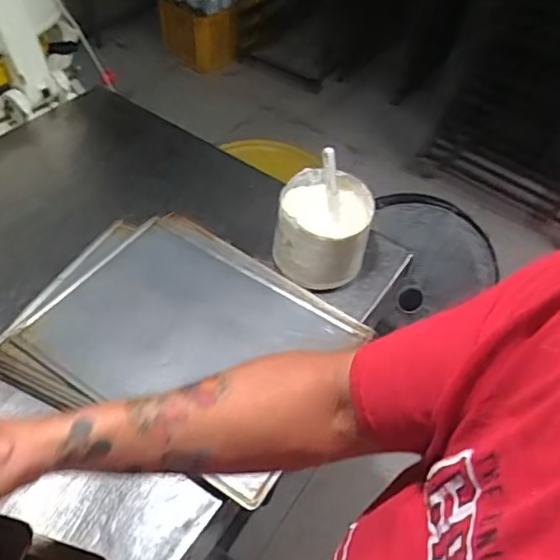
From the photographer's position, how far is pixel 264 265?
0.952 metres

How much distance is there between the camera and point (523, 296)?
335 millimetres

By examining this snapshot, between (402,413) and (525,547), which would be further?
(402,413)

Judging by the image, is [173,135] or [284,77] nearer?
[173,135]

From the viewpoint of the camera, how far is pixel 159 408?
0.409 m

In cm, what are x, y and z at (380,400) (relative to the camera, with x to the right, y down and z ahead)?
(7.4, 8.8, 39.7)

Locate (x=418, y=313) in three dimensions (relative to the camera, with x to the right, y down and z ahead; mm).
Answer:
(388, 93, 1522)

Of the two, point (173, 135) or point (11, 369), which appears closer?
point (11, 369)

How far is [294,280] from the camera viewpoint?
947 millimetres

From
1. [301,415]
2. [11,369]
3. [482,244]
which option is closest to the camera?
[301,415]

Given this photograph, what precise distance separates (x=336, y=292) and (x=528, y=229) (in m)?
1.646

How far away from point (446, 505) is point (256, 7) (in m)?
2.655

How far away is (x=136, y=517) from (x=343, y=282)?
1.591 feet

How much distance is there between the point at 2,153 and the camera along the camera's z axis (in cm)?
115.6

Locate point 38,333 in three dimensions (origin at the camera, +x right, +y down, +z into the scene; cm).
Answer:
(-36.1, 8.1, 81.5)

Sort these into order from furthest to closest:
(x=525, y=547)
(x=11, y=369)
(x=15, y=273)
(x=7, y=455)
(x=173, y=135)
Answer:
(x=173, y=135)
(x=15, y=273)
(x=11, y=369)
(x=7, y=455)
(x=525, y=547)

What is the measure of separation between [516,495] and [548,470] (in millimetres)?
24

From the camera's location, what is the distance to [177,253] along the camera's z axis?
930 millimetres

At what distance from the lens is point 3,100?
3.863 feet

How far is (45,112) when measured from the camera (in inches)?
46.23

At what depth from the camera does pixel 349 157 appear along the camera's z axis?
7.687 feet

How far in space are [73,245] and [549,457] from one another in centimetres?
90.4

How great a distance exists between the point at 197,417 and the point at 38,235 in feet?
2.536
